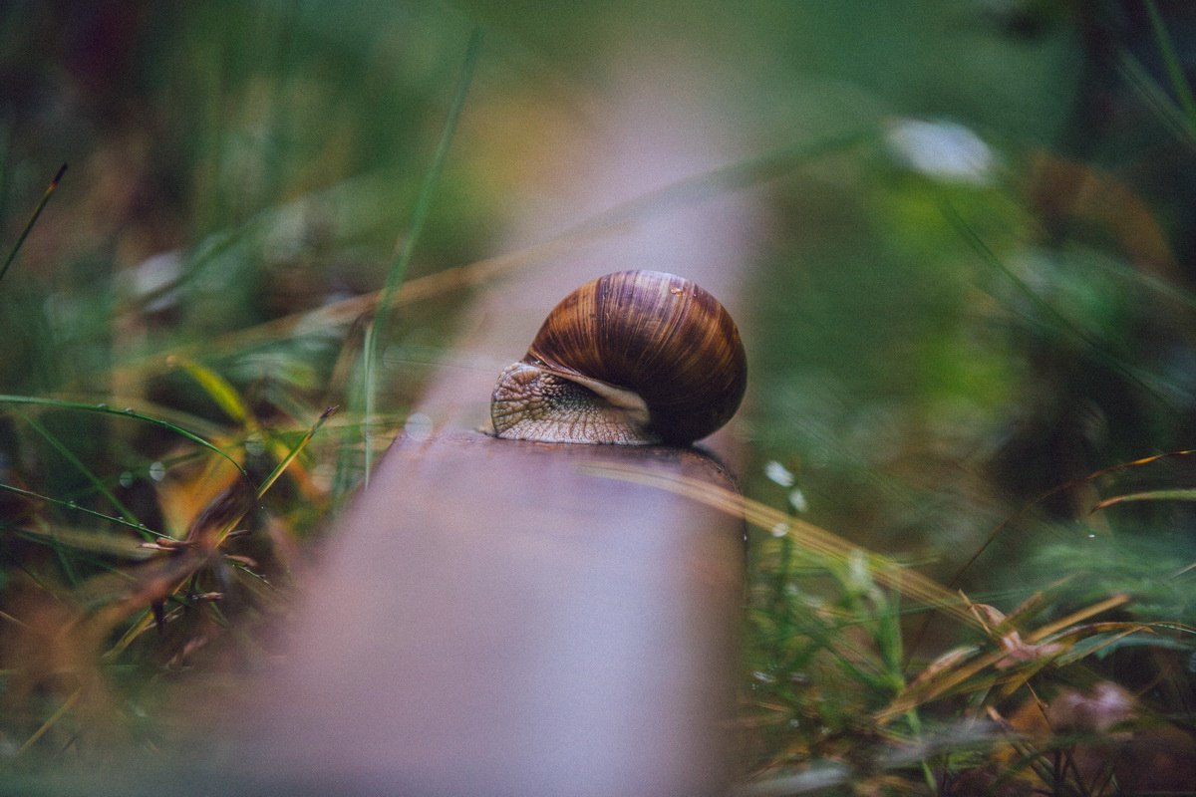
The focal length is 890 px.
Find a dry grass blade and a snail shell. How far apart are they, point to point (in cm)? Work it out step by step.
Dry grass blade: pixel (797, 535), depth ~ 15.3 cm
Snail shell: pixel (627, 367), depth ~ 15.5 cm
Gap in the image plane ~ 4.1 cm
Depth gap = 15.5 - 15.3 = 0.2 cm
Total distance = sqrt(gap in the image plane**2 + depth gap**2) = sqrt(4.1**2 + 0.2**2) = 4.1 cm
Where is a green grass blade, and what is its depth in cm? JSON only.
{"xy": [409, 241], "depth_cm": 15.5}
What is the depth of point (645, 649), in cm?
9.5
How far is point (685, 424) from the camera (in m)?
0.15
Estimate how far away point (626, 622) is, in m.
0.10
